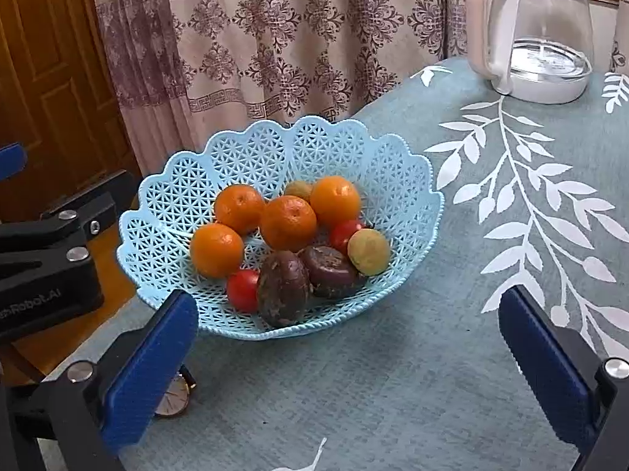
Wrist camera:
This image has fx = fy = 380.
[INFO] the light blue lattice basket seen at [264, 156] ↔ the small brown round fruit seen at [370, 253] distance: 15 cm
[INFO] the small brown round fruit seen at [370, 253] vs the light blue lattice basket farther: The light blue lattice basket
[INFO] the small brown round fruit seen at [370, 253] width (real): 3 cm
